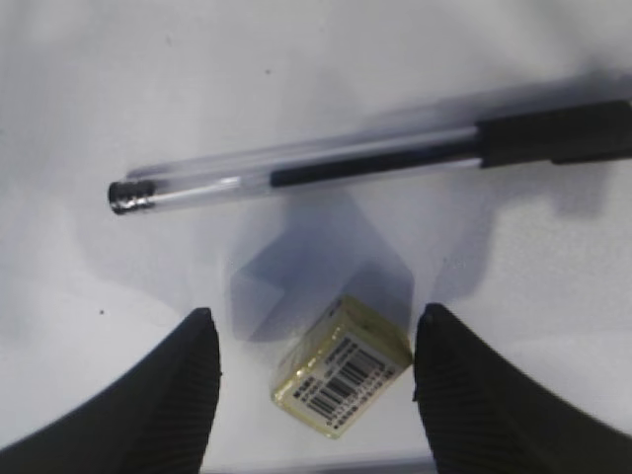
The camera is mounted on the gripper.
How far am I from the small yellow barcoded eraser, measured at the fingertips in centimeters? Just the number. 1.6
